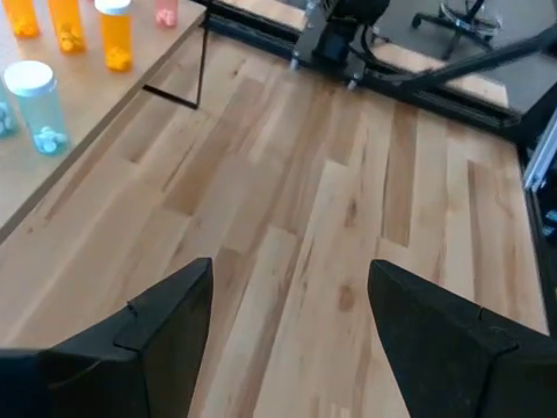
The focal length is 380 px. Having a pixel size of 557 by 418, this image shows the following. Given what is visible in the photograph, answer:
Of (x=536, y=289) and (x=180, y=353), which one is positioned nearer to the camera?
(x=180, y=353)

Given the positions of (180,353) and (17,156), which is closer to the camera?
(180,353)

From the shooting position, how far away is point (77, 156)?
279 millimetres

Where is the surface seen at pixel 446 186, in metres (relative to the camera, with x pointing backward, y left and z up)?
(-0.568, -0.249, 0.034)

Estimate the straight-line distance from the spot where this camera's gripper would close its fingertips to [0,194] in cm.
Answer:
22.9

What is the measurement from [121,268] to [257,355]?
16.3 cm

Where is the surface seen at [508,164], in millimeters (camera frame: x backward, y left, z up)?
(-634, -381, 74)

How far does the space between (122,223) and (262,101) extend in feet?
0.958

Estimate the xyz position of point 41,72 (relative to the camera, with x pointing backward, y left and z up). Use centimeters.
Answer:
(-22.5, 14.7, 8.4)

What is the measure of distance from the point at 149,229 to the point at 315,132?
287mm

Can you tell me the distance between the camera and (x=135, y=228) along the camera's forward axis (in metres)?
0.409

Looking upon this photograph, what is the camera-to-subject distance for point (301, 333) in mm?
385

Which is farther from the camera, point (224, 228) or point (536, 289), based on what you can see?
point (536, 289)

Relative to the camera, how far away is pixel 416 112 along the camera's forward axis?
26.01 inches

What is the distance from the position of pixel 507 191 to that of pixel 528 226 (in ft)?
0.216

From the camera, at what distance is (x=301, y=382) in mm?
358

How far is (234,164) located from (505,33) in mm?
3175

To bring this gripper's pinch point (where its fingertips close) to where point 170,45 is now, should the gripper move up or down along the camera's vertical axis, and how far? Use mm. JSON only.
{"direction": "up", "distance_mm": 183}

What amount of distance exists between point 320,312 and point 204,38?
49.2 centimetres

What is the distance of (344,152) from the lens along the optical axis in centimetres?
55.7

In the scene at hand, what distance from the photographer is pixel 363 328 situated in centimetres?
40.5

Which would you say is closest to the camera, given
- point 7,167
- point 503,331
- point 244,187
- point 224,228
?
point 503,331

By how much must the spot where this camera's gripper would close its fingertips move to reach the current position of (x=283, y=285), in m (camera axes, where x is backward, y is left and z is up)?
(-0.302, 0.000, -0.063)

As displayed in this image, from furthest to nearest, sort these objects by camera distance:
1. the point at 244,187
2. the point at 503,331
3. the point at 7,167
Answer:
1. the point at 244,187
2. the point at 7,167
3. the point at 503,331

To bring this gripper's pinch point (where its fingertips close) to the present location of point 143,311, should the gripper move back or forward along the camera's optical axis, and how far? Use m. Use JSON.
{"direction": "back", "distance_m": 0.041}

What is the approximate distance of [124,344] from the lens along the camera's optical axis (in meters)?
0.058

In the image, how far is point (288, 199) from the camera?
1.585 feet
